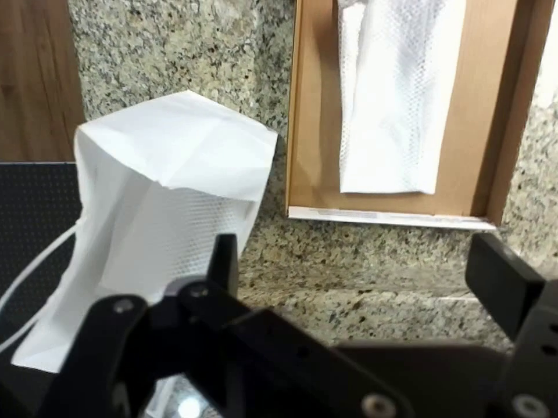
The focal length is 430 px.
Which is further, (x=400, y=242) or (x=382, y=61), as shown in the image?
(x=400, y=242)

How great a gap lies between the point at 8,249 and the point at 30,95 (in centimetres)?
57.8

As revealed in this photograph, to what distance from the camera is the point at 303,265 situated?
686 mm

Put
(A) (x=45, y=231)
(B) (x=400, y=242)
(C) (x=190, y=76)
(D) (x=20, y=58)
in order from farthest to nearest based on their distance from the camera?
(A) (x=45, y=231)
(D) (x=20, y=58)
(B) (x=400, y=242)
(C) (x=190, y=76)

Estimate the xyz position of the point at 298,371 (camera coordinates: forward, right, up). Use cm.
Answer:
(8.0, 0.4, -3.0)

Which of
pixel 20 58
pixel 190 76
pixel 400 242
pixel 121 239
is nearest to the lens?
pixel 121 239

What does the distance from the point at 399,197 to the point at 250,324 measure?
0.59 m

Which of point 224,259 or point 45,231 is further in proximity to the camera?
point 45,231

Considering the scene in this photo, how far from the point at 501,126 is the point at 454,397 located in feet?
2.07

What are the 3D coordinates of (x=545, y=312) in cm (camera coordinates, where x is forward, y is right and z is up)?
(10.0, 6.2, -2.4)

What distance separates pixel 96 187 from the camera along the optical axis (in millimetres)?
344

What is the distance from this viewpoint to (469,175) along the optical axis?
64.1 centimetres

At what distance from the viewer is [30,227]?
1.53 m

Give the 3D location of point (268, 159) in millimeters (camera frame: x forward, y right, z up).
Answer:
(447, -11, 52)

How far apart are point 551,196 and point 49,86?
1.41 m

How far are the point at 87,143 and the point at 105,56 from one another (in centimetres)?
32.3

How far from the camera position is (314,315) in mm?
591

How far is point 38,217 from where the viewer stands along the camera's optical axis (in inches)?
59.89

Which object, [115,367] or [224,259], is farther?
[224,259]

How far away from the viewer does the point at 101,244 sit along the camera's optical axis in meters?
0.36

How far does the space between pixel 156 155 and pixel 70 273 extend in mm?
134

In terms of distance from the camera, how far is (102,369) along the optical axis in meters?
0.09

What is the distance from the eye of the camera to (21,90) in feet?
4.51
